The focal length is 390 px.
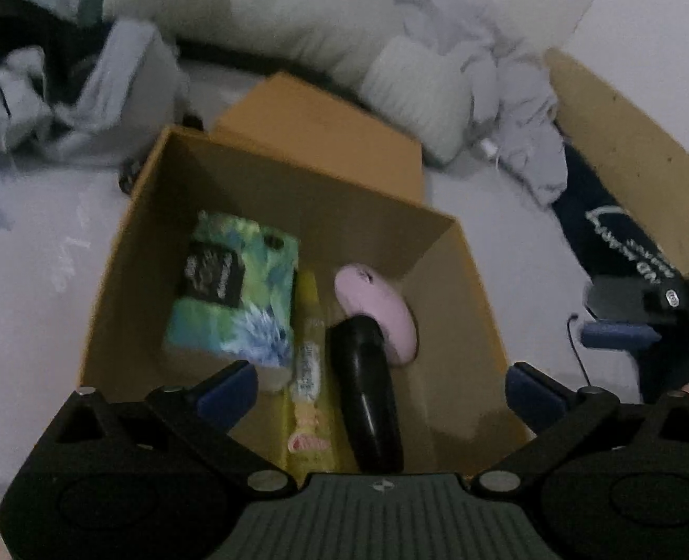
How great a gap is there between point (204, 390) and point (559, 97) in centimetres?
155.4

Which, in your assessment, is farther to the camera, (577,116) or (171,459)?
(577,116)

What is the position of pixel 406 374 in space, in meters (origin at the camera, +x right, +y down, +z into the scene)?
(0.059, 0.092, 0.371)

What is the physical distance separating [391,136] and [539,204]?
47.0cm

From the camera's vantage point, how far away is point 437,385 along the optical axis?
0.348 meters

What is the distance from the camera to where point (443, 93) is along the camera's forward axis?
0.626 metres

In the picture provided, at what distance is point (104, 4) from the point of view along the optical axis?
32.6 centimetres

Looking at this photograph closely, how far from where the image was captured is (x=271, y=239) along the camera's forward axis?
1.070 feet

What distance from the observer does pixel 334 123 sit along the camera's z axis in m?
0.546

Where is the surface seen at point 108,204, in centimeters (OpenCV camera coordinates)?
(-23.5, -7.2, 33.2)

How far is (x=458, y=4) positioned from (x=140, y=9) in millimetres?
878

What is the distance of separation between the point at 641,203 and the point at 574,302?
23.17 inches

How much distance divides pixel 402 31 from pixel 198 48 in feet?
1.267

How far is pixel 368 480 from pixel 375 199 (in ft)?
0.987

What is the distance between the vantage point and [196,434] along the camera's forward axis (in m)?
0.076

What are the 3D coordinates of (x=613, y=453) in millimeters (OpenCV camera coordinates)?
(50, 34, 56)

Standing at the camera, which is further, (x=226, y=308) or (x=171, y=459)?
(x=226, y=308)

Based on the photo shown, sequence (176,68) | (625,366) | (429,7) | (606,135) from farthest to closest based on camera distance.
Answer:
(606,135) → (429,7) → (625,366) → (176,68)

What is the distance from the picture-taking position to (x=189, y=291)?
10.31 inches

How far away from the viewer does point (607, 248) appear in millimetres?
727

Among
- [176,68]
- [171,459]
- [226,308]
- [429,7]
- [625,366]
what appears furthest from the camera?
[429,7]

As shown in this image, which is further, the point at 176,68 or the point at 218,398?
the point at 176,68

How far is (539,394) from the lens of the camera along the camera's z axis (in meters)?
0.107
